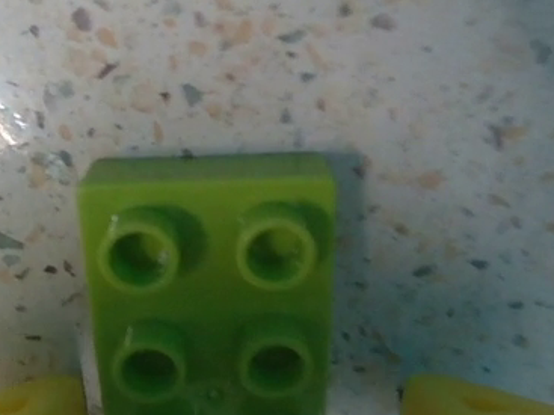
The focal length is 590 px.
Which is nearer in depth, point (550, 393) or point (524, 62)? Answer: point (524, 62)
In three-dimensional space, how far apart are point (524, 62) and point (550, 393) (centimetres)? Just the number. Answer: 5.5
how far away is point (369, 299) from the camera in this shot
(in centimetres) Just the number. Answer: 9.0
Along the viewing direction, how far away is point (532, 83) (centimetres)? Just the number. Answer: 8.0
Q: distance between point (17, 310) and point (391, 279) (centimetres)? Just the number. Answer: 5.5
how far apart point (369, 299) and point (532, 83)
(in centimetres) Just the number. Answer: 3.8
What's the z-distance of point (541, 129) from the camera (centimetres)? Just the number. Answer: 8.3
